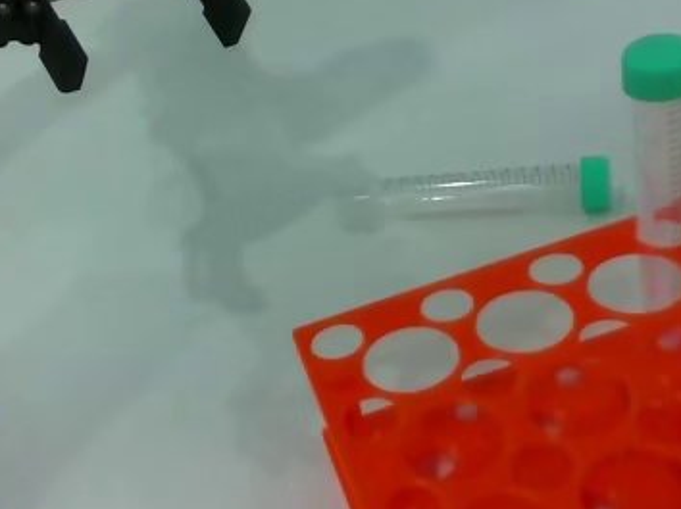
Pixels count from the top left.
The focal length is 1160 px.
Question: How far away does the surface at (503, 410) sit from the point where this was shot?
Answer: Approximately 337 millimetres.

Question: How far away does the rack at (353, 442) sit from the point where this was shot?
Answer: Approximately 346 millimetres.

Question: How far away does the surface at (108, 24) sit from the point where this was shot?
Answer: Approximately 758 millimetres.

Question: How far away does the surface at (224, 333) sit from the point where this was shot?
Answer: Approximately 494 millimetres.

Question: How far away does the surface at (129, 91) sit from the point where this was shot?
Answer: Approximately 679 millimetres.

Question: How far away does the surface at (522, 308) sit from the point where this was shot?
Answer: Approximately 414 millimetres.

